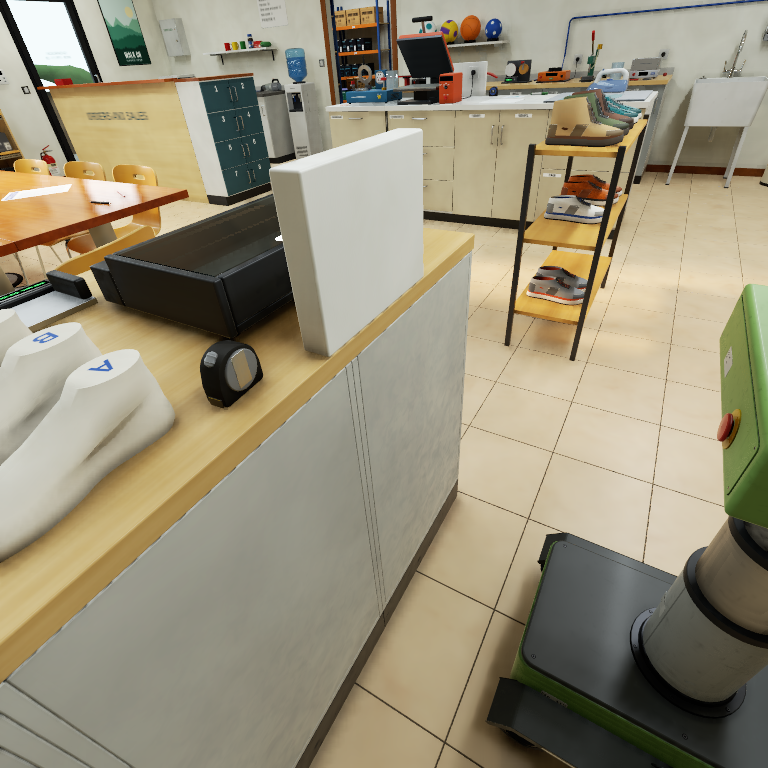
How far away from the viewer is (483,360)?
7.098ft

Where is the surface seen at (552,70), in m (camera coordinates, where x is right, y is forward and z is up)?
(1.742, 4.538, 3.241)

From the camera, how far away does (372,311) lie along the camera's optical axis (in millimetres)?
678

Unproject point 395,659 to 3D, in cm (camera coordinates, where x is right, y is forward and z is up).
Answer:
(2.9, 111.9, -70.2)

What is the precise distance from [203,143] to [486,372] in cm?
418.2

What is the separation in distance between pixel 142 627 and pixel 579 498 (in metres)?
1.380

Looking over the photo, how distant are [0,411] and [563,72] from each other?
5.574m

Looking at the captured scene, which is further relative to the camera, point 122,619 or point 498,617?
point 498,617

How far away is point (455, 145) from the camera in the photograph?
11.448ft

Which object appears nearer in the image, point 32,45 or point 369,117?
point 369,117

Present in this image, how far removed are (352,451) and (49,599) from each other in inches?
17.71

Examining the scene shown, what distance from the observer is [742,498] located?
1.398 feet

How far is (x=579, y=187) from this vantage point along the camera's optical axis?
2246mm

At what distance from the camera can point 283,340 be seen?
65.7cm

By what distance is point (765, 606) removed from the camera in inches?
24.62

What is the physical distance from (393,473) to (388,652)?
540mm

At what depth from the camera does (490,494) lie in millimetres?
1513

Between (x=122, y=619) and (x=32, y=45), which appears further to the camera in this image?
(x=32, y=45)

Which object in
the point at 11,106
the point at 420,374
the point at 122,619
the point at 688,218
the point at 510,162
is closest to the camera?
the point at 122,619

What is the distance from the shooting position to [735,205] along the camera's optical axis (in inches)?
150.65

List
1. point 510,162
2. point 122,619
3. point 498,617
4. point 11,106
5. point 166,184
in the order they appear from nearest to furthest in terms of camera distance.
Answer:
1. point 122,619
2. point 498,617
3. point 510,162
4. point 166,184
5. point 11,106

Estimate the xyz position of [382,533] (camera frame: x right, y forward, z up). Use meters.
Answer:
(-0.003, 0.973, -0.331)

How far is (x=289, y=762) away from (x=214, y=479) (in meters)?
0.740
